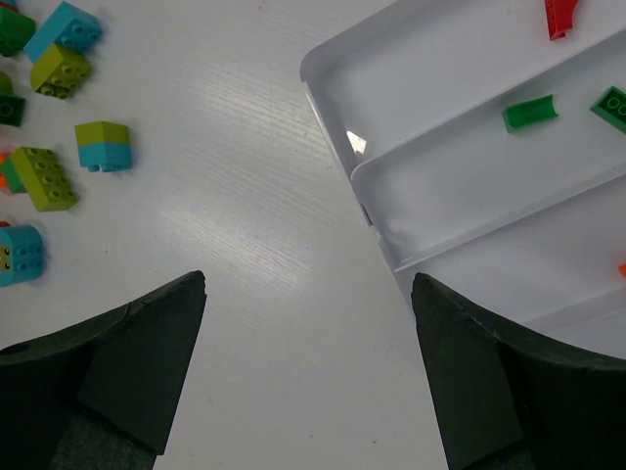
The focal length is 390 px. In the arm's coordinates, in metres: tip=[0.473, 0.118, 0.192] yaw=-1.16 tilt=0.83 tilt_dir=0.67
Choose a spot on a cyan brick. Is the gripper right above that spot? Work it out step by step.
Cyan brick: at (70, 26)
Where the gripper would land: (372, 239)
Error right in the image ≈ -0.270 m
Error up in the image ≈ 0.187 m
Image right, in the arm's axes = (cos(yaw), sin(yaw)) = (cos(-1.16), sin(-1.16)) = (0.399, -0.917)
Image up, in the arm's axes = (-sin(yaw), cos(yaw)) = (0.917, 0.399)
Move = error right × image right + error up × image up = -0.270 × (0.399, -0.917) + 0.187 × (0.917, 0.399) = (0.064, 0.322) m
New position = tip + move = (0.473, 0.118) + (0.064, 0.322) = (0.537, 0.440) m
Distance to move = √(0.064² + 0.322²) = 0.328 m
Lined up (within 0.02 m)? 0.328 ≥ 0.02, so no
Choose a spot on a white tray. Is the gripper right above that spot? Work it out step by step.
White tray: at (418, 82)
Where the gripper would land: (372, 239)
Error right in the image ≈ 0.033 m
Error up in the image ≈ 0.121 m
Image right, in the arm's axes = (cos(yaw), sin(yaw)) = (cos(-1.16), sin(-1.16)) = (0.399, -0.917)
Image up, in the arm's axes = (-sin(yaw), cos(yaw)) = (0.917, 0.399)
Move = error right × image right + error up × image up = 0.033 × (0.399, -0.917) + 0.121 × (0.917, 0.399) = (0.124, 0.018) m
New position = tip + move = (0.473, 0.118) + (0.124, 0.018) = (0.597, 0.136) m
Distance to move = √(0.124² + 0.018²) = 0.125 m
Lined up (within 0.02 m)? 0.125 ≥ 0.02, so no
